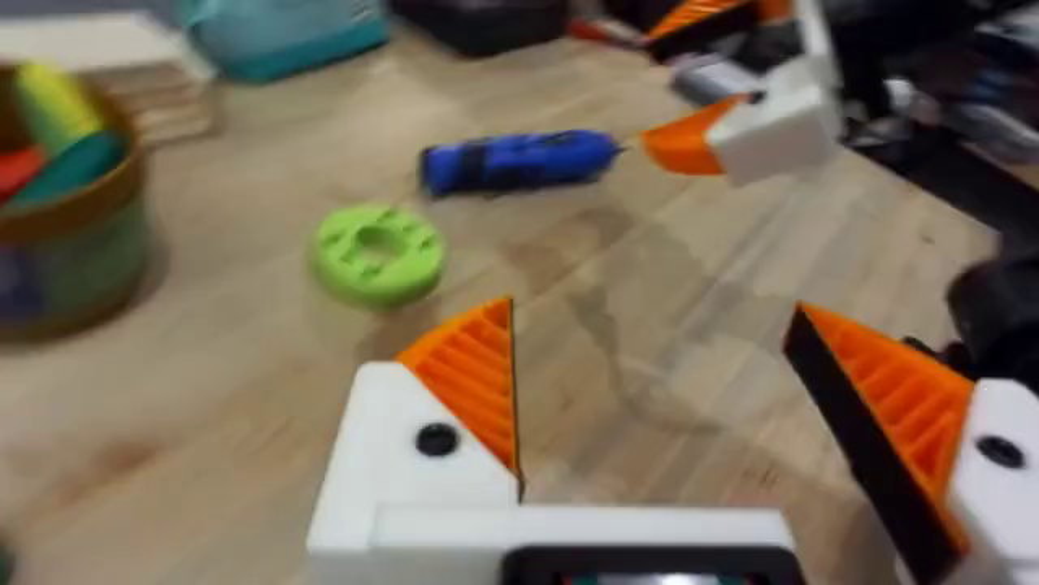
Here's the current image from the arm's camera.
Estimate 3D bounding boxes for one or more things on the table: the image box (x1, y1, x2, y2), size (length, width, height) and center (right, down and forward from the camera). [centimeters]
- lime green ring: [310, 205, 446, 309], [8.5, 8.3, 2.1], [-9.8, -2.2, 41.5] cm

